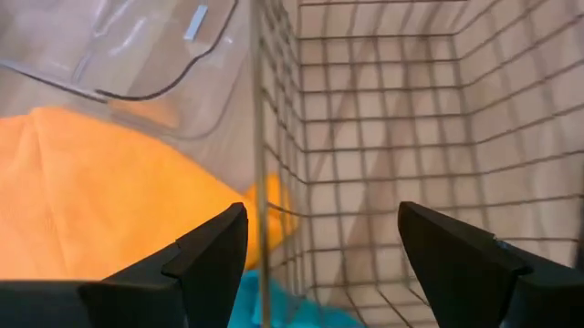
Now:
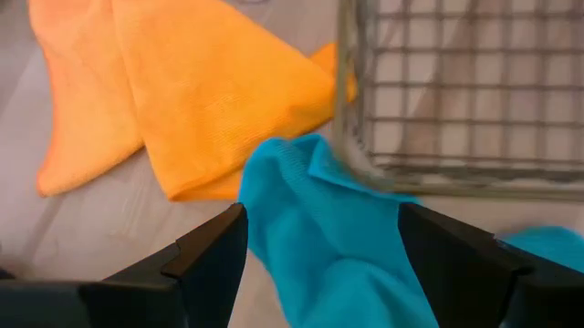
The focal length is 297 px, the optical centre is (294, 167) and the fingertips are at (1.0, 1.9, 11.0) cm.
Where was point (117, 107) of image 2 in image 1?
[44, 262]
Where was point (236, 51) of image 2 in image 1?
[174, 198]
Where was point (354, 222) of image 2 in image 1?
out of view
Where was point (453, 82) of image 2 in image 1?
[380, 207]
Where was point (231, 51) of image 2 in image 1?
[169, 199]
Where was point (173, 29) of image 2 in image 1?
[109, 180]
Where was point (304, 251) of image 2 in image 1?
out of view
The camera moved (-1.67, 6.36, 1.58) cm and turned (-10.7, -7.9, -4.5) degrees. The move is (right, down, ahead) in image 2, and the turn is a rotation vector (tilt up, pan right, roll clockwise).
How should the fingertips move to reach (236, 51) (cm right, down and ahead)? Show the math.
Match in image 1: (174, 198)
Lens distortion: small
With the camera's turn undone = (174, 198) rotated by (10.7, 7.9, 4.5) degrees = (220, 135)
Shift in y = 135 - 51 = 84 px
Pixels from centre = 135 - 167 = -32 px
Depth = (focal length * move down - pixels from centre * move ahead) / shift = (297 * 6.36 - (-32) * 1.58) / 84 = (1888.92 - (-50.56)) / 84 = 1939.48 / 84 = 23.1 cm
Right of the camera = (x - centre x) * depth / focal length = (236 - 294) * 23.1 / 297 = -4.5 cm
Down from the camera = (y - centre y) * depth / focal length = (51 - 167) * 23.1 / 297 = -9.0 cm
Offset = (right, down, depth) - fingertips = (-4.5, -9.0, 23.1) - (1.0, 1.9, 11.0) = (-5.5, -10.9, 12.1) cm
Between the fingers? no
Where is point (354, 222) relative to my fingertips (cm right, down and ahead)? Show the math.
Match in image 1: out of view, so can't triangulate
Estimated depth ~ 21.5 cm
Right of the camera = (x - centre x) * depth / focal length = (354 - 294) * 21.5 / 297 = 4.3 cm
Down from the camera = (y - centre y) * depth / focal length = (222 - 167) * 21.5 / 297 = 4.0 cm
Offset = (right, down, depth) - fingertips = (4.3, 4.0, 21.5) - (1.0, 1.9, 11.0) = (3.3, 2.1, 10.5) cm
Between the fingers? no
